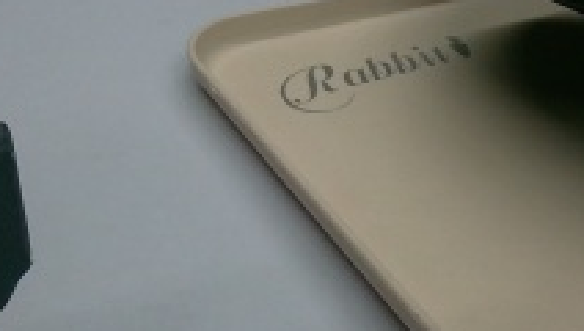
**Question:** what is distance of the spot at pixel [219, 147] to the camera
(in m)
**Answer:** 0.216 metres.

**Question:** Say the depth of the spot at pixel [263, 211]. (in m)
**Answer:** 0.191 metres.

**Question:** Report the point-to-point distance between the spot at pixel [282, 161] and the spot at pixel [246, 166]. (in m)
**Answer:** 0.019 metres.

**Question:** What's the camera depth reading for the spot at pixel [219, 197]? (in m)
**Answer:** 0.195 metres.

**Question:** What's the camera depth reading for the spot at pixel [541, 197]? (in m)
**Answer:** 0.201 metres.

